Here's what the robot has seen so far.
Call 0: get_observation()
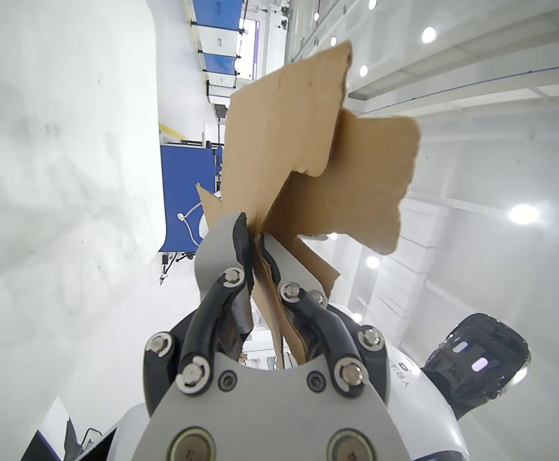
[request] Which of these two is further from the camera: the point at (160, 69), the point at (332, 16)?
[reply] the point at (332, 16)
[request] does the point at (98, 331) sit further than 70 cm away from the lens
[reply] no
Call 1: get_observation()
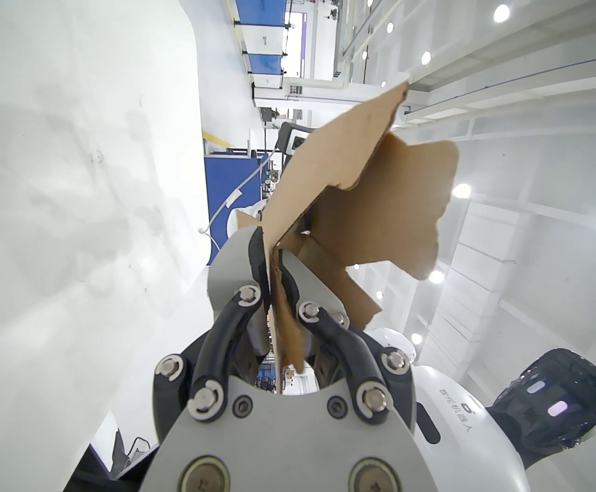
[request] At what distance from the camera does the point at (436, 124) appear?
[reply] roughly 491 cm
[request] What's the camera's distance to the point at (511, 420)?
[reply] roughly 40 cm
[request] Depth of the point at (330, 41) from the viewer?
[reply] roughly 572 cm
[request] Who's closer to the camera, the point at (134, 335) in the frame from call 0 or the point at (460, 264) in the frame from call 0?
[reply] the point at (134, 335) in the frame from call 0
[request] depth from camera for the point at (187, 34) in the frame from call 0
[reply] roughly 358 cm
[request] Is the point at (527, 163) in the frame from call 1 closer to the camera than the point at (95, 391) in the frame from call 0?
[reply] no
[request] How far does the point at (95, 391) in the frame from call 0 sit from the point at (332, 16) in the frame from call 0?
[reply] roughly 759 cm
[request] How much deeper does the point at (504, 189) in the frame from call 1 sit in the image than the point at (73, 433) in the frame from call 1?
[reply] roughly 354 cm
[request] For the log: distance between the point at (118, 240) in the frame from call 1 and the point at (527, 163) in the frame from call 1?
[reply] roughly 536 cm
